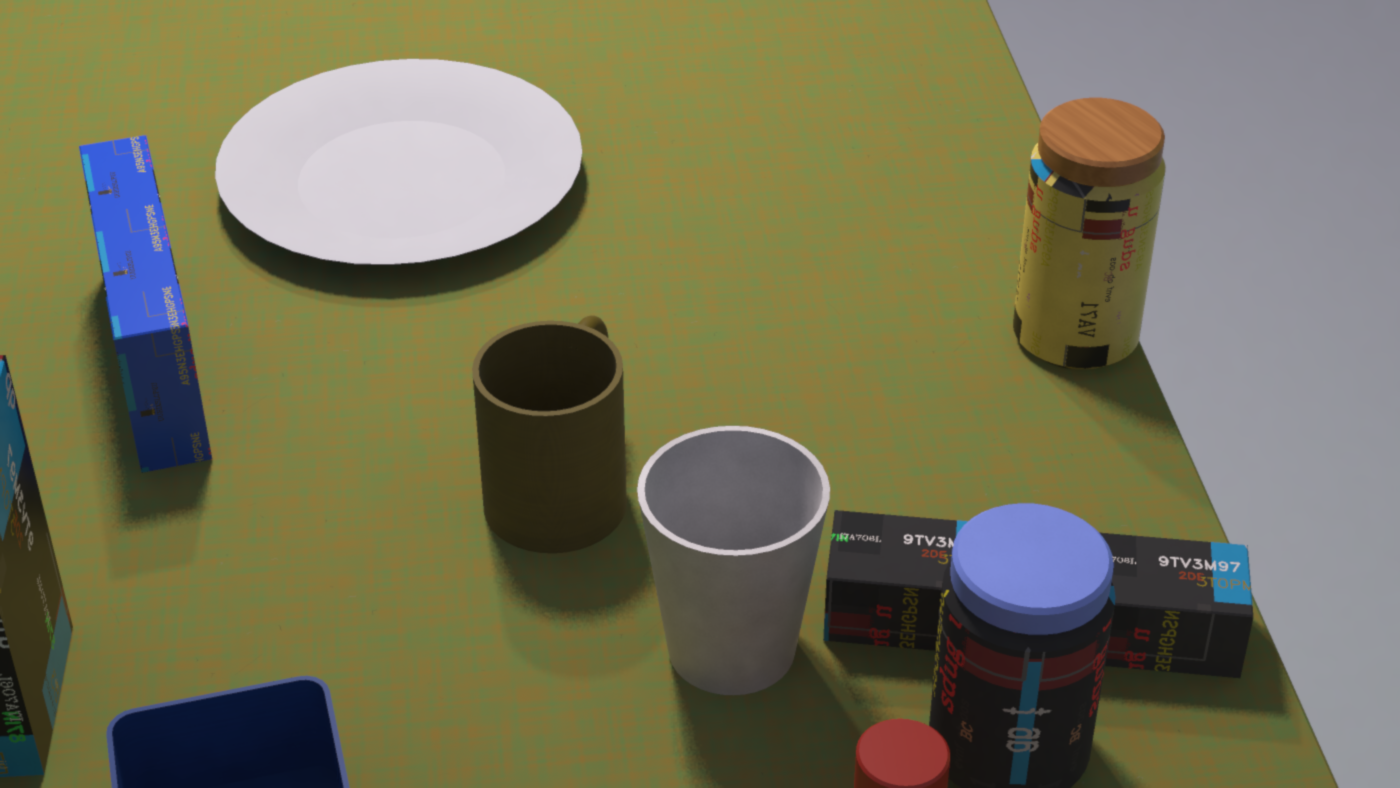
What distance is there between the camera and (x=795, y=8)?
1.49 m

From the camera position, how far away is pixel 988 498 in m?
1.13

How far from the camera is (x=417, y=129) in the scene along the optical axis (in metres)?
1.37

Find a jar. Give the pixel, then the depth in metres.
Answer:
[1089,232], 1.143 metres

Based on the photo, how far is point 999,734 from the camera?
3.114ft

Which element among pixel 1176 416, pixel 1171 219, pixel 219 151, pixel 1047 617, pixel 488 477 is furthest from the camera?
pixel 1171 219

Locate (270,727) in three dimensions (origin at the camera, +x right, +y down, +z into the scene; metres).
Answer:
(-0.181, 0.140, 0.972)

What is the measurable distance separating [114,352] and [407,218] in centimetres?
18.4

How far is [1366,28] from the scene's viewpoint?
291.9 cm

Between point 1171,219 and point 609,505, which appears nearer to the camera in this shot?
point 609,505

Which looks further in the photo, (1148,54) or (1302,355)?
(1148,54)

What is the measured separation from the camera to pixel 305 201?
4.318ft

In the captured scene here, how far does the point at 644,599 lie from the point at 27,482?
28.2 cm

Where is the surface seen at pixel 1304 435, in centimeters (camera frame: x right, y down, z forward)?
(60.6, 4.2, 231.6)

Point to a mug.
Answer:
(551,454)

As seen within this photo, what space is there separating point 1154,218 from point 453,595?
0.40 m

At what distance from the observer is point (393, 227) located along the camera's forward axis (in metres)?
1.30

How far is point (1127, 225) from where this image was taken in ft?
3.75

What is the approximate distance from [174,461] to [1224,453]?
1.39m
